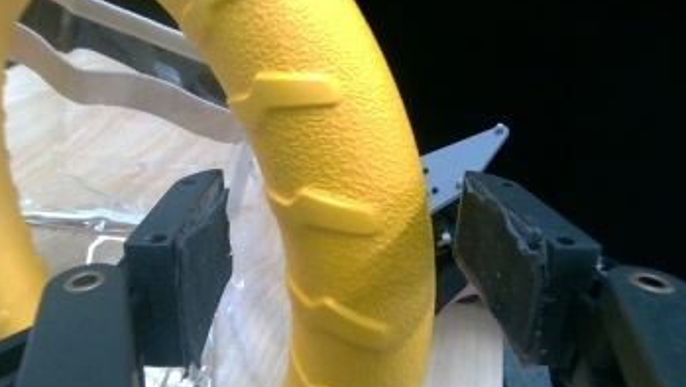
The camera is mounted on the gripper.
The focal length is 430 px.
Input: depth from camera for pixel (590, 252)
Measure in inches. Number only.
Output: 3.1
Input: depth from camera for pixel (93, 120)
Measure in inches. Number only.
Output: 17.5
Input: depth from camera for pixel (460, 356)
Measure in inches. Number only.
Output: 14.5
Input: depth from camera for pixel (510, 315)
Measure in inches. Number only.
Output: 3.6
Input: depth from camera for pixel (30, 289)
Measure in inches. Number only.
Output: 8.8
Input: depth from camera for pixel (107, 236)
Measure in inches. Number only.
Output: 13.5
